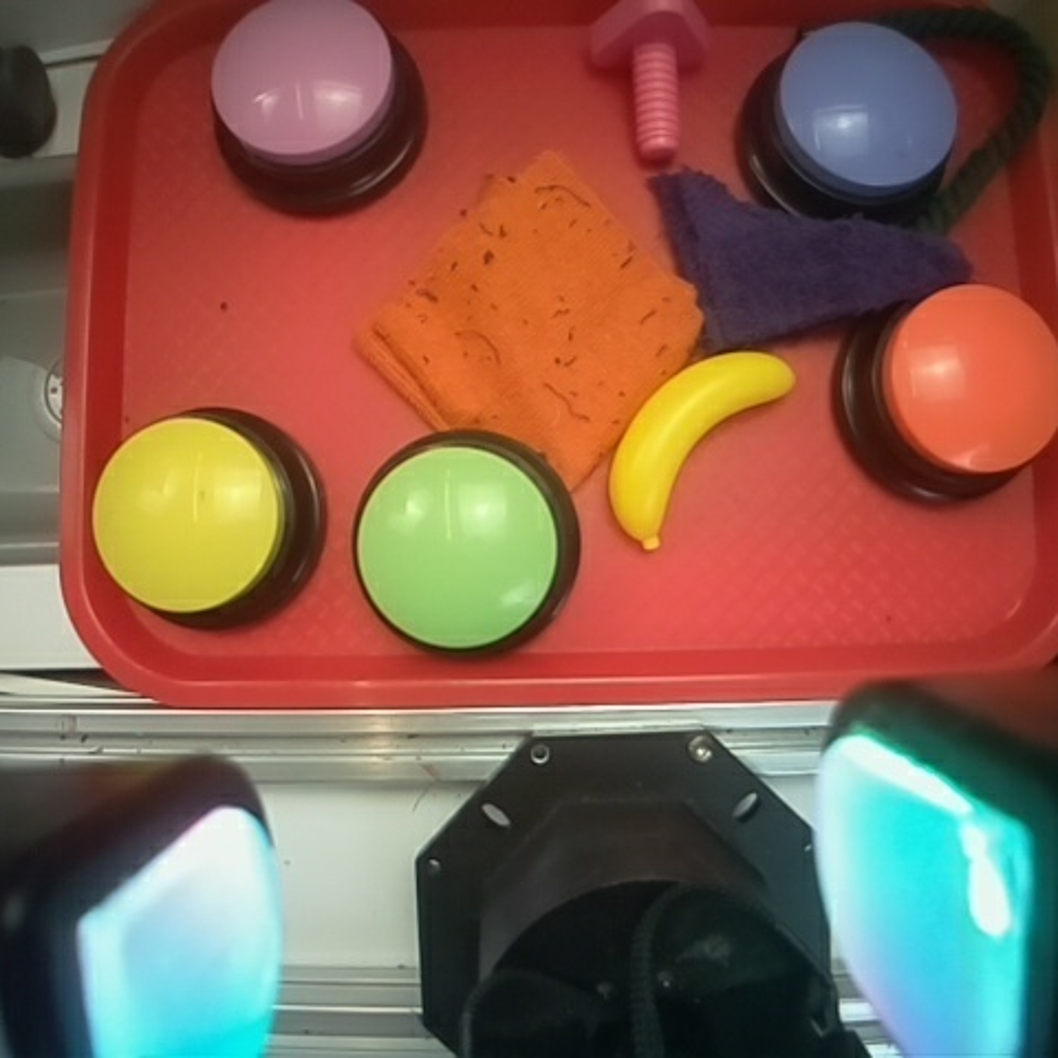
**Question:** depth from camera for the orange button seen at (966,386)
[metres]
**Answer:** Roughly 0.258 metres

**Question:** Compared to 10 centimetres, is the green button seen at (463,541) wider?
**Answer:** No

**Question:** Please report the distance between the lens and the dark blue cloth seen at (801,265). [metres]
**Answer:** Roughly 0.276 metres

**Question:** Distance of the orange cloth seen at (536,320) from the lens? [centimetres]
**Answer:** Roughly 27.7 centimetres

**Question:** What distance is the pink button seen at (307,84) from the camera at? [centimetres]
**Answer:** Roughly 26.6 centimetres

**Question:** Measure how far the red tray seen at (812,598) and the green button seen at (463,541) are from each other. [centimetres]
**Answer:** Roughly 14.1 centimetres

